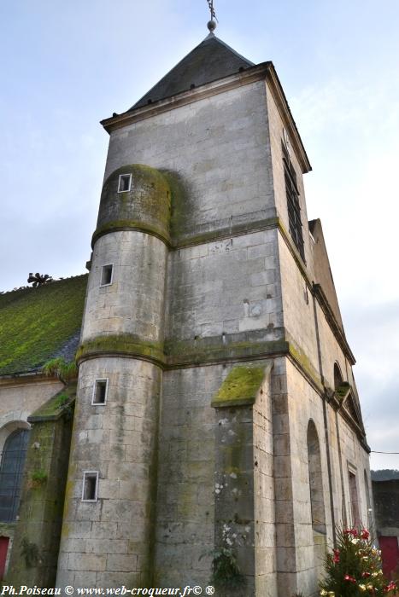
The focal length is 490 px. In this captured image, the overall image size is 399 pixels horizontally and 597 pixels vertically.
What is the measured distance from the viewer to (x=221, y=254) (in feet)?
35.7

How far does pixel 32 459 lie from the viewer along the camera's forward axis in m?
9.54

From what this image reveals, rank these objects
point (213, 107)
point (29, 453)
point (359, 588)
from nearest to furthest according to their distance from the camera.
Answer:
point (359, 588), point (29, 453), point (213, 107)

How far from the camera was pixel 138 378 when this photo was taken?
9.46 meters

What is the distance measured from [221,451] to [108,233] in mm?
5504

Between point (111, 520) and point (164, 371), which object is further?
point (164, 371)

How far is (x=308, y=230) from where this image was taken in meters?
15.8

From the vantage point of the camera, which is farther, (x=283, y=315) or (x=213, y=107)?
(x=213, y=107)

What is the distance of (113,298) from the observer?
10.2m

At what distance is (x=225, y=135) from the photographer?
12578 mm

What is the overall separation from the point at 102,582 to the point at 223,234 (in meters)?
7.15

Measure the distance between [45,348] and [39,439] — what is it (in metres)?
4.13

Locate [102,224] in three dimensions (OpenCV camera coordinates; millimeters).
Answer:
(-2183, -1671, 11109)

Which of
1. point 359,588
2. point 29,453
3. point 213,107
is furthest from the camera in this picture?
point 213,107

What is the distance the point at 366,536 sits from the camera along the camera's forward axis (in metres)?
8.94

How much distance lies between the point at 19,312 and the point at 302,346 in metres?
11.4

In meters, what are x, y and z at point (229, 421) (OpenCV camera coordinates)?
(0.49, 2.00, 7.97)

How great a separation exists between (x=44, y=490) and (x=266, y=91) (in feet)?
35.2

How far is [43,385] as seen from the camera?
12.0 meters

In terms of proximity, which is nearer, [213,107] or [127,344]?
[127,344]

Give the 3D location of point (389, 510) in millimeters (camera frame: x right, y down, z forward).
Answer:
(7999, 8954, 20719)

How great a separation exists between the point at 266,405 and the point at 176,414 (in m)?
1.91

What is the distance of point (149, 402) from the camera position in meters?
9.48
